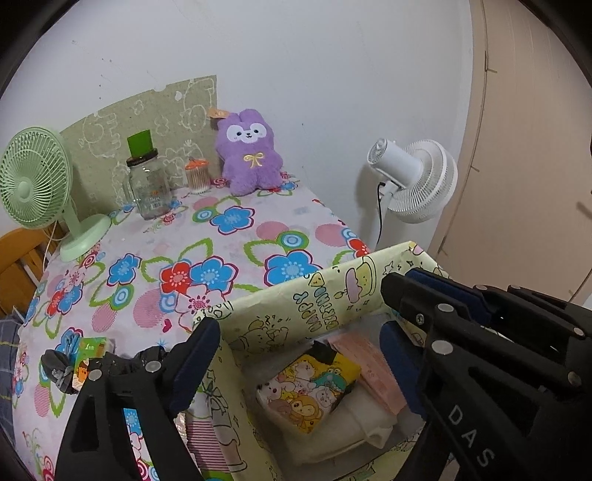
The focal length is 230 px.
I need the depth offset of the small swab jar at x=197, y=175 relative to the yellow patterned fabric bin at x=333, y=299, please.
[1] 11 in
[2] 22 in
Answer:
1
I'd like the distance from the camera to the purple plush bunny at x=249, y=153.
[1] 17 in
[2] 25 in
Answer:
1
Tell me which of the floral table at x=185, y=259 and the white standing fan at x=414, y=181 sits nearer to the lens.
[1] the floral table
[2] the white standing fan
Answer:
1
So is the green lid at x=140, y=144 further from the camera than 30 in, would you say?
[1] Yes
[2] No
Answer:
2
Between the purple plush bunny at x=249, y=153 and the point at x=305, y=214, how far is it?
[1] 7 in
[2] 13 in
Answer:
1
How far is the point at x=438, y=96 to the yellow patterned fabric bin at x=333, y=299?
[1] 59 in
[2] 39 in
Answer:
2
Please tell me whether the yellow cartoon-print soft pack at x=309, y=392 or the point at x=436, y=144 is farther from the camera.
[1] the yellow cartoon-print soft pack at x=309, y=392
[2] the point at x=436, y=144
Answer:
2
